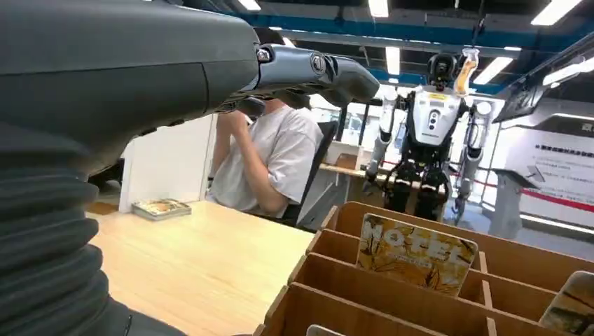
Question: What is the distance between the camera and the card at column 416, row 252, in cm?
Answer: Close to 13.6 cm.

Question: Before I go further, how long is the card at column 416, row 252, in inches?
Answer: Maybe 1.8 in.

